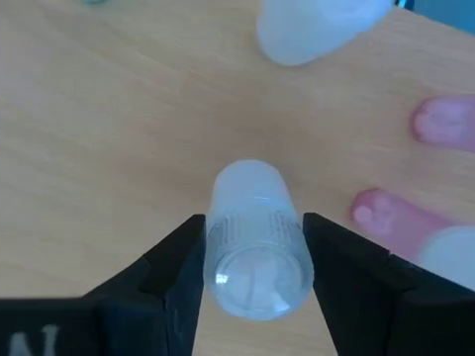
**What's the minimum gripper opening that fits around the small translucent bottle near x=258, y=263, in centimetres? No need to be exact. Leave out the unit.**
3

